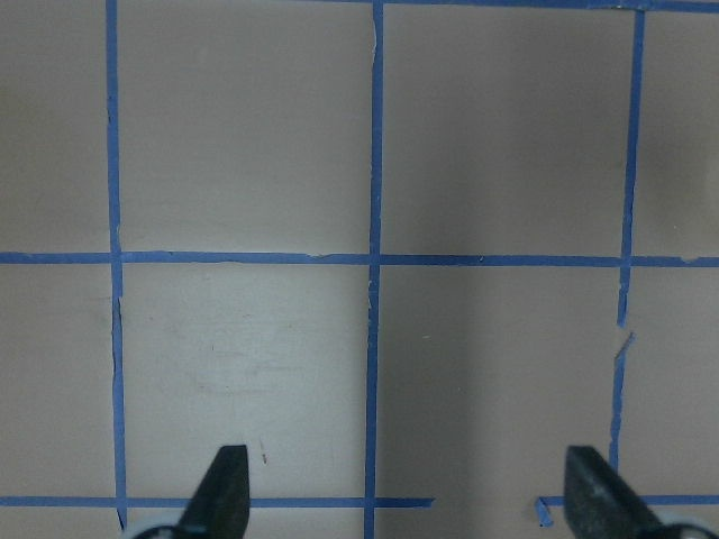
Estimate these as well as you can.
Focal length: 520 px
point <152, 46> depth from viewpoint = 18.5 in
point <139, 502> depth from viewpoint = 19.9 in
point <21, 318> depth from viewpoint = 19.2 in
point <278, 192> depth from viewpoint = 19.1 in
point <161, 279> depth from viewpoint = 19.2 in
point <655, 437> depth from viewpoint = 20.3 in
